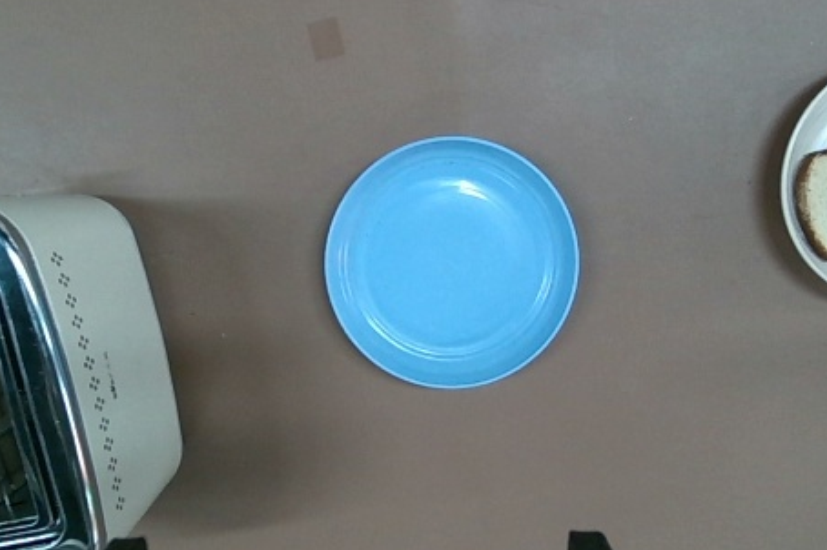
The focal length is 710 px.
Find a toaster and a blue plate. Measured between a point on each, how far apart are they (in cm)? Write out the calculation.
Toaster: at (15, 297), depth ≈ 38.9 cm
Blue plate: at (452, 257), depth ≈ 56.8 cm
Difference across the image ≈ 25.5 cm
Depth difference = 56.8 - 38.9 = 17.9 cm
Total distance = sqrt(difference across the image^2 + depth difference^2) = sqrt(25.5^2 + 17.9^2) = 31.2 cm
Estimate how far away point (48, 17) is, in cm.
54.1
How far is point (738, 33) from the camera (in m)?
0.556
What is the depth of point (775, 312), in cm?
58.8
